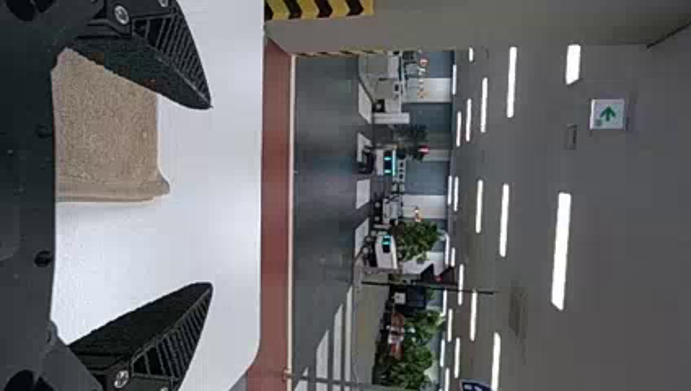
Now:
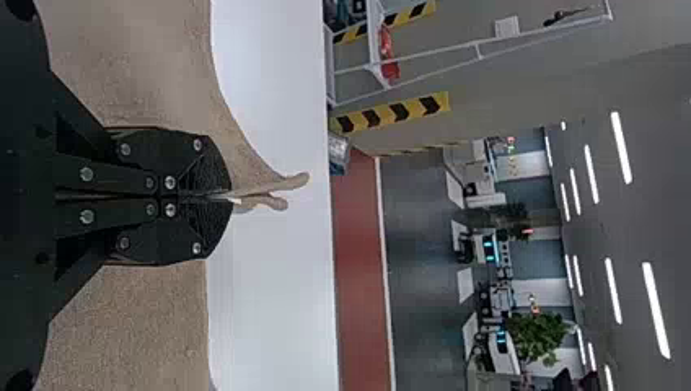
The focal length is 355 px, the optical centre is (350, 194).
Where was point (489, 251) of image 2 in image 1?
[388, 165]
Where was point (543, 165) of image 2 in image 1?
[447, 92]
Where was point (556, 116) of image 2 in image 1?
[466, 41]
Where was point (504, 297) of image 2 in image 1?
[394, 207]
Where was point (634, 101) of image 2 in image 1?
[530, 40]
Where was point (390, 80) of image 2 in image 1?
out of view
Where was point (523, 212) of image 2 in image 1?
[423, 134]
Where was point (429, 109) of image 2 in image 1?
[352, 10]
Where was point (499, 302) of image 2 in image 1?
[389, 211]
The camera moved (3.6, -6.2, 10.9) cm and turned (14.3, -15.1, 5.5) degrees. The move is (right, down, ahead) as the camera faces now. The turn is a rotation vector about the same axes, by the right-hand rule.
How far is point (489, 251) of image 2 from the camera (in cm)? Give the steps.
Match in image 1: (388, 165)
Lens distortion: small
Corrected for the turn = (388, 165) rotated by (-14.3, 15.1, -5.5) degrees = (490, 247)
Shift in y = 247 - 251 = -4 px, too small to triangulate
Depth: about 640.2 cm
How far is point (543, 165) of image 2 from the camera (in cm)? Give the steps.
Match in image 1: (447, 92)
Lens distortion: small
Corrected for the turn = (447, 92) rotated by (-14.3, 15.1, -5.5) degrees = (544, 164)
Shift in x = 544 - 543 = 1 px, too small to triangulate
Depth: about 1162.6 cm
